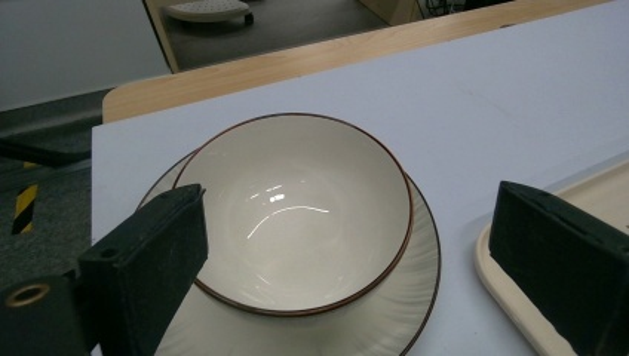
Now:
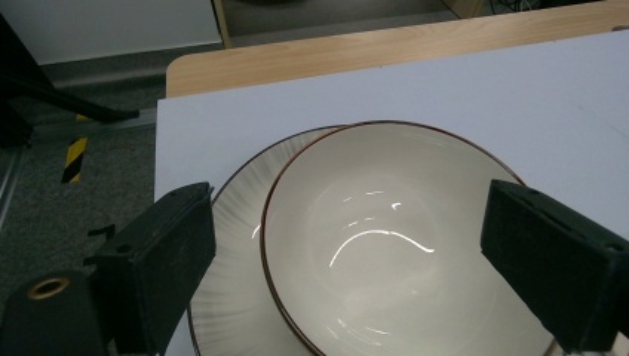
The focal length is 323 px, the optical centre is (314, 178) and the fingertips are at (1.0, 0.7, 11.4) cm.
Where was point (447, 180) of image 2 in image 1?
[345, 160]
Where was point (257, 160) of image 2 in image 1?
[180, 164]
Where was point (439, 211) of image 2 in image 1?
[342, 187]
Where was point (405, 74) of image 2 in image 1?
[321, 80]
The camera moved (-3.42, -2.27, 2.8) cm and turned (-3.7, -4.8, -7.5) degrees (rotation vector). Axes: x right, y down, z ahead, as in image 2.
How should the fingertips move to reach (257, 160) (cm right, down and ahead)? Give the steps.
In image 1: (180, 164)
Lens distortion: small
With the camera's turn undone = (180, 164) rotated by (3.7, 4.8, 7.5) degrees = (214, 129)
Disparity in x = 214 − 257 = -43 px
Pixels from centre = 214 − 314 = -100 px
Depth = (focal length × move right − pixels from centre × move ahead) ÷ disparity = (323 × (-3.42) − (-100) × 2.8) ÷ (-43) = (-1104.66 − (-280)) ÷ (-43) = -824.66 ÷ (-43) = 19.2 cm
Right of the camera = (x − centre x) × depth ÷ focal length = (257 − 314) × 19.2 ÷ 323 = -3.4 cm
Down from the camera = (y − centre y) × depth ÷ focal length = (160 − 178) × 19.2 ÷ 323 = -1.1 cm
Offset = (right, down, depth) − fingertips = (-3.4, -1.1, 19.2) − (1.0, 0.7, 11.4) = (-4.4, -1.8, 7.8) cm
Between the fingers? no
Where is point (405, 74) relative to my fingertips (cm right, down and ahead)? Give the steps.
In image 1: (321, 80)
Lens distortion: small
With the camera's turn undone = (321, 80) rotated by (3.7, 4.8, 7.5) degrees = (363, 60)
Disparity in x = 363 − 405 = -42 px
Pixels from centre = 363 − 314 = 49 px
Depth = (focal length × move right − pixels from centre × move ahead) ÷ disparity = (323 × (-3.42) − 49 × 2.8) ÷ (-42) = (-1104.66 − 137.2) ÷ (-42) = -1241.86 ÷ (-42) = 29.6 cm
Right of the camera = (x − centre x) × depth ÷ focal length = (405 − 314) × 29.6 ÷ 323 = 8.3 cm
Down from the camera = (y − centre y) × depth ÷ focal length = (74 − 178) × 29.6 ÷ 323 = -9.5 cm
Offset = (right, down, depth) − fingertips = (8.3, -9.5, 29.6) − (1.0, 0.7, 11.4) = (7.3, -10.2, 18.2) cm
Between the fingers? no
